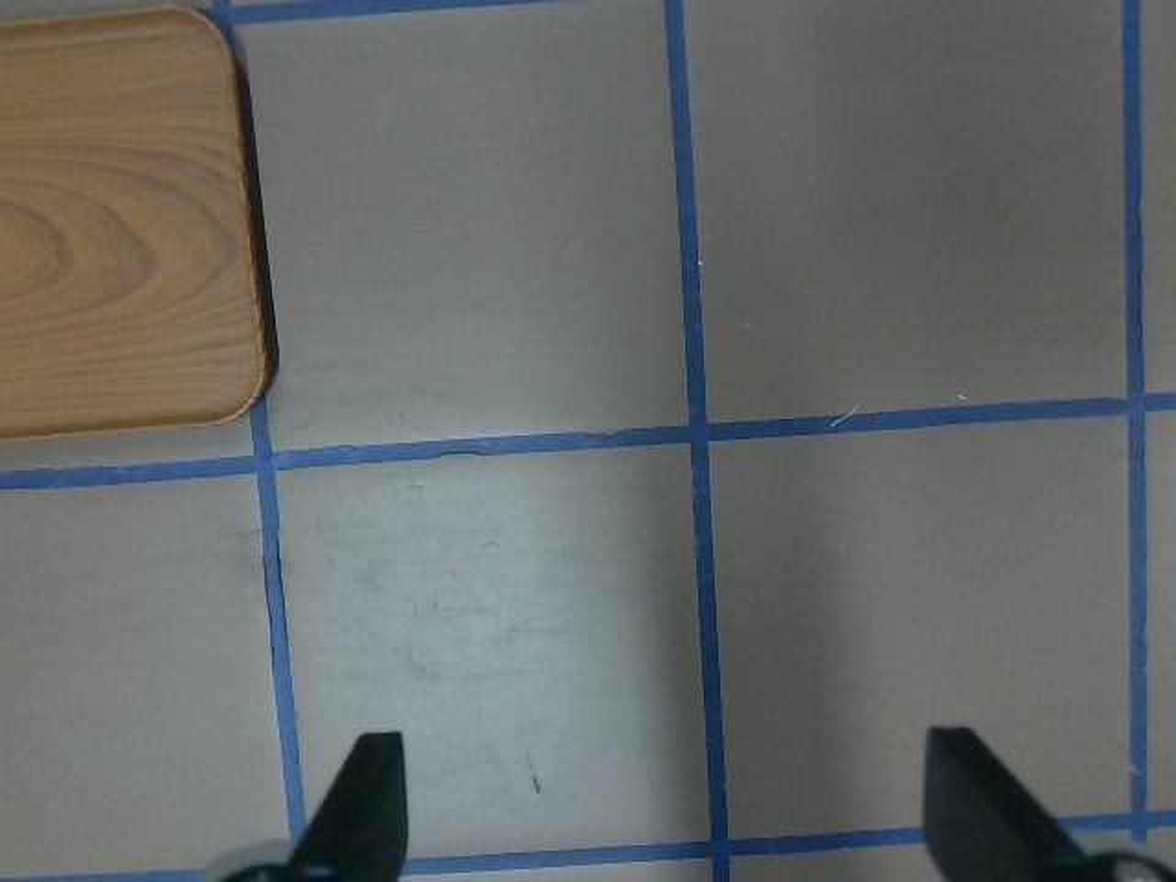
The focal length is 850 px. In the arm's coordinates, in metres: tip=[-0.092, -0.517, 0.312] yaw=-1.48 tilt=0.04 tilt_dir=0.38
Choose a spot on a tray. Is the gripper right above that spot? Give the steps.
Tray: at (133, 326)
Spot straight below the gripper: (623, 510)
Error right in the picture ~ -0.268 m
Error up in the picture ~ 0.106 m
Picture right, in the arm's axes = (cos(yaw), sin(yaw)) = (cos(-1.48), sin(-1.48)) = (0.091, -0.996)
Picture up, in the arm's axes = (-sin(yaw), cos(yaw)) = (0.996, 0.091)
Move = error right * picture right + error up * picture up = -0.268 * (0.091, -0.996) + 0.106 * (0.996, 0.091) = (0.081, 0.277) m
New position = tip + move = (-0.092, -0.517) + (0.081, 0.277) = (-0.011, -0.240) m
Length of the move = sqrt(0.081**2 + 0.277**2) = 0.289 m
Lined up (within 0.02 m)? 0.289 >= 0.02, so no
